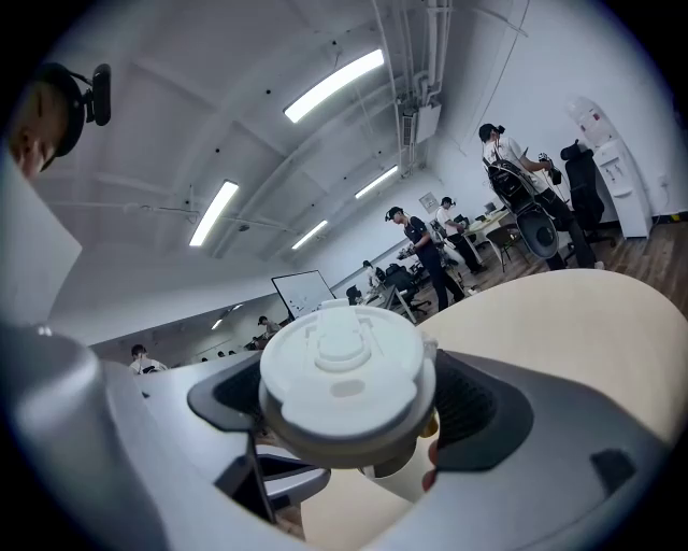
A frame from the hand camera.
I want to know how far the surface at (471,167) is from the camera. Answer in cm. Approximately 255.0 centimetres.
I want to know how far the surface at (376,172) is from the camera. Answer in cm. Approximately 383.6 centimetres.
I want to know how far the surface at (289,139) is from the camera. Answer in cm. Approximately 209.1 centimetres.
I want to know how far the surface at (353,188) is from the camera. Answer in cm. Approximately 402.0 centimetres.
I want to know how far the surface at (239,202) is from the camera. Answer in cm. Approximately 262.7 centimetres.
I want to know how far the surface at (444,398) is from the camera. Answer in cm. Approximately 7.2 centimetres.
